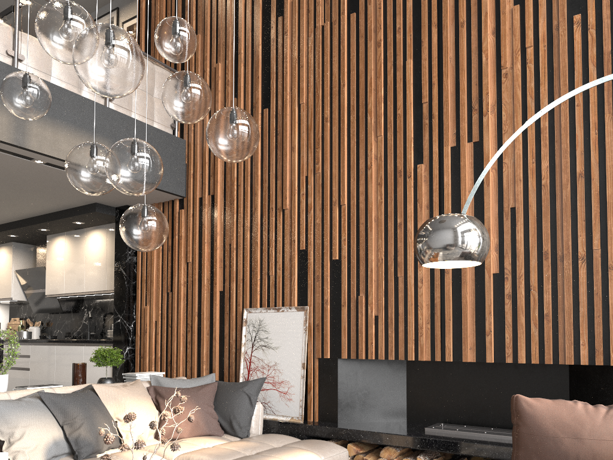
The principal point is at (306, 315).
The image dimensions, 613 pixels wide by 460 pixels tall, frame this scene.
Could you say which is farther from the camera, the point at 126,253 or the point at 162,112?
the point at 126,253

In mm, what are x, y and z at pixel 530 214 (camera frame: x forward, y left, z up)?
(3597, -1539, 690)

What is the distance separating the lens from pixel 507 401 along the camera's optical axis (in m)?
4.08

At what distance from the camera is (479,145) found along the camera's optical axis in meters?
3.83

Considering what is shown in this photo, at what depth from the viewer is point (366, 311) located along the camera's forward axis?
429 centimetres

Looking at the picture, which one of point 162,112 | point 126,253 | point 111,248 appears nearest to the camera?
point 162,112

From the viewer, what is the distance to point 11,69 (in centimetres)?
400

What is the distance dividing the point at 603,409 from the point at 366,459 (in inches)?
76.6

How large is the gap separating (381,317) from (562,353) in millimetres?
1336

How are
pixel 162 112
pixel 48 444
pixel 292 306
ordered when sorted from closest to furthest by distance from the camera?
pixel 48 444 → pixel 292 306 → pixel 162 112

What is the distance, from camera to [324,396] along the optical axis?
450cm

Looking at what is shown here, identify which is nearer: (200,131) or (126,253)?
(200,131)

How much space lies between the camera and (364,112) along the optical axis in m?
4.36

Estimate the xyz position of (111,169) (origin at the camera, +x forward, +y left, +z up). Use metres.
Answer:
(2.14, 0.80, 0.60)

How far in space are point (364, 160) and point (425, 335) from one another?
1.54 meters

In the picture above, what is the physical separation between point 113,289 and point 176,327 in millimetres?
1246

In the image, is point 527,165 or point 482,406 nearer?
point 527,165

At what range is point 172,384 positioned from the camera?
4.46m

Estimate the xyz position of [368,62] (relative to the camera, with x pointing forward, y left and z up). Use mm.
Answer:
(4332, -512, 2088)

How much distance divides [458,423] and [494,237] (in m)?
1.54

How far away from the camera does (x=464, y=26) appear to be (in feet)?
12.8

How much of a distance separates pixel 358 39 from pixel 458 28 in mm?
867

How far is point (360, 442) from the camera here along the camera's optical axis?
4.25 m
